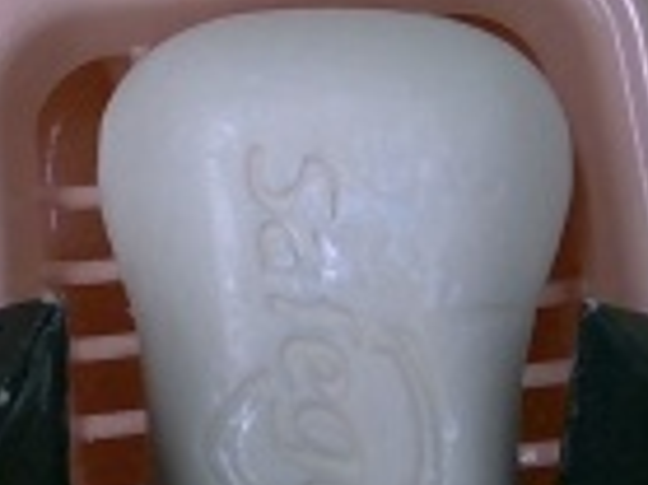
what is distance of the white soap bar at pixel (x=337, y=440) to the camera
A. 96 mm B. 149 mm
A

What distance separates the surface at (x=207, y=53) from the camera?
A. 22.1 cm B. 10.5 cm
B

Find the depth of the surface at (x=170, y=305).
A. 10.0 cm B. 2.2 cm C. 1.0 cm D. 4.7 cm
A

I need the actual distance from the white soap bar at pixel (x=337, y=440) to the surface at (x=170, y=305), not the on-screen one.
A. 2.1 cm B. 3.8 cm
A

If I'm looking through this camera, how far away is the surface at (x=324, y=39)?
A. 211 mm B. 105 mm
B

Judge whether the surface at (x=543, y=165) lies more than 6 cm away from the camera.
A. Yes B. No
A

